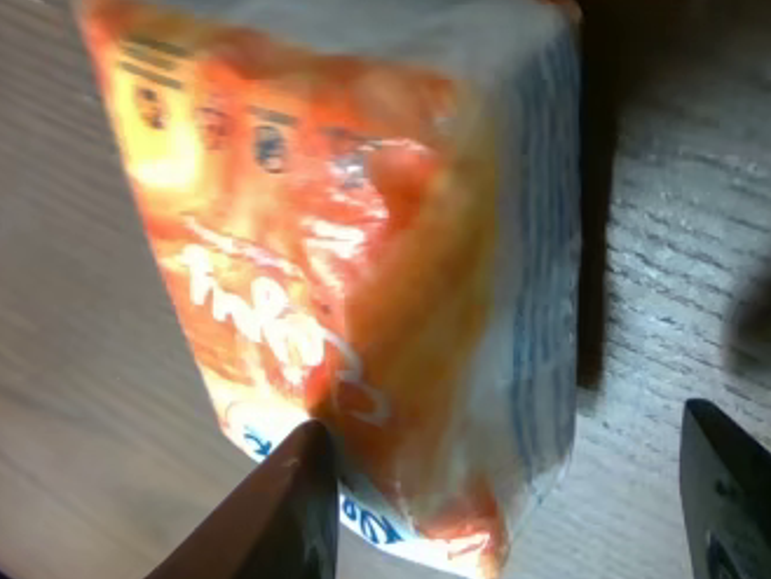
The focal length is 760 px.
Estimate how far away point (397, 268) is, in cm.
7.2
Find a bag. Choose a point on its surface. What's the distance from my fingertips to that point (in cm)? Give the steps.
Where the fingertips would meet: at (485, 477), depth ≈ 9.5 cm
Bag: at (340, 99), depth ≈ 6.7 cm
Ahead = object depth − fingertip depth = 6.7 − 9.5 = -2.8 cm
Right of the fingertips ≈ -1.3 cm
Down from the fingertips ≈ -4.4 cm
Distance = √(ahead² + right² + down²) = √((-2.8)² + (-1.3)² + (-4.4)²) = 5.4 cm
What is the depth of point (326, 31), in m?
0.07
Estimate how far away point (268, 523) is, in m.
0.07
